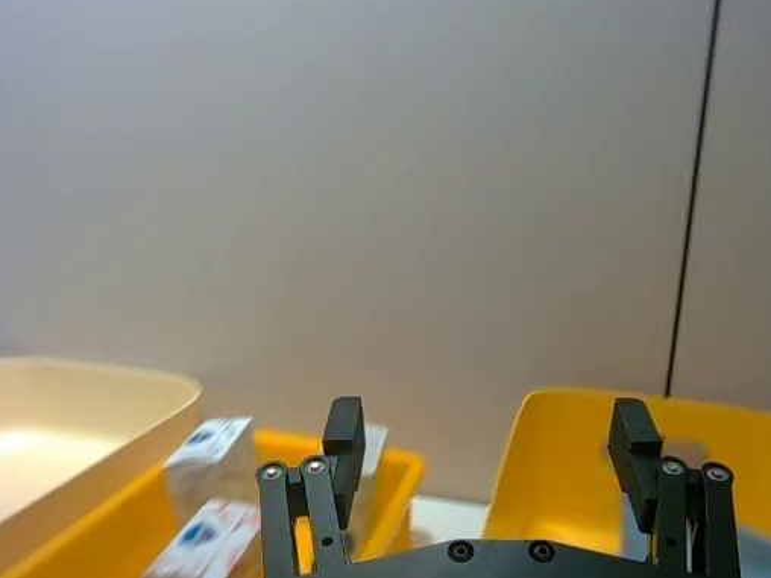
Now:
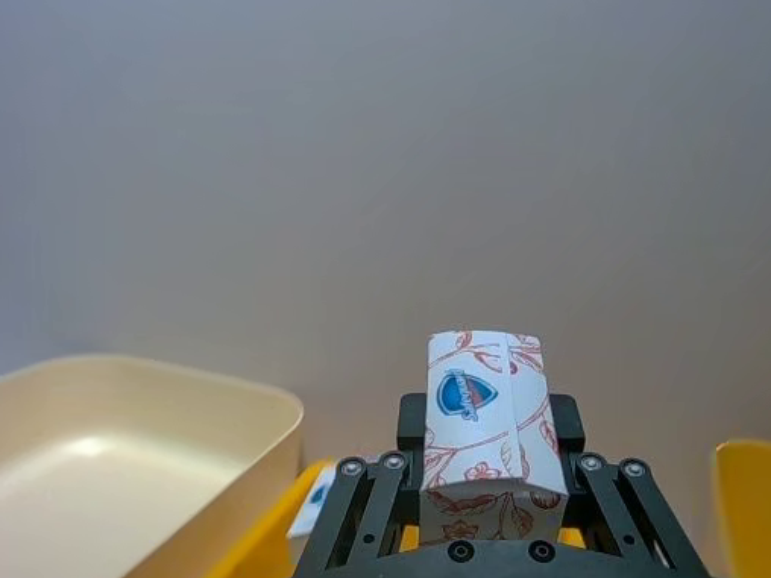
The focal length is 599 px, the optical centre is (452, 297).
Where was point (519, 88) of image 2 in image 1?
[361, 112]
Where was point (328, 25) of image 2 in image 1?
[205, 61]
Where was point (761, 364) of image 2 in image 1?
[564, 328]
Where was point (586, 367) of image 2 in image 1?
[430, 339]
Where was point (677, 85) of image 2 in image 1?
[481, 107]
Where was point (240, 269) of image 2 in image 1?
[138, 270]
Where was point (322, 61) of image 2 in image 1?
[202, 91]
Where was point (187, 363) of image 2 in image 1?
[93, 358]
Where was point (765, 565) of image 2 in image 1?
[578, 492]
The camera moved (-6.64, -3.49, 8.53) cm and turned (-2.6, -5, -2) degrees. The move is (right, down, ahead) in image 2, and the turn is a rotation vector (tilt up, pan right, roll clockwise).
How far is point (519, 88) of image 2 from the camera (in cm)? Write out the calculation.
Same point in image 1: (361, 112)
Lens distortion: small
Without the rotation = (361, 112) rotated by (2.6, 5, 2) degrees = (420, 81)
Disparity in x = 420 − 519 = -99 px
Pixels from centre = 420 − 452 = -32 px
Depth = (focal length × move right − pixels from centre × move ahead) ÷ disparity = (599 × (-6.64) − (-32) × 8.53) ÷ (-99) = (-3977.36 − (-272.96)) ÷ (-99) = -3704.4 ÷ (-99) = 37.4 cm
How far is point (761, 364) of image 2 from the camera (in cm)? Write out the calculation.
Same point in image 1: (564, 328)
Lens distortion: small
Without the rotation = (564, 328) rotated by (2.6, 5, 2) degrees = (618, 306)
Disparity in x = 618 − 761 = -143 px
Pixels from centre = 618 − 452 = 166 px
Depth = (focal length × move right − pixels from centre × move ahead) ÷ disparity = (599 × (-6.64) − 166 × 8.53) ÷ (-143) = (-3977.36 − 1415.98) ÷ (-143) = -5393.34 ÷ (-143) = 37.7 cm
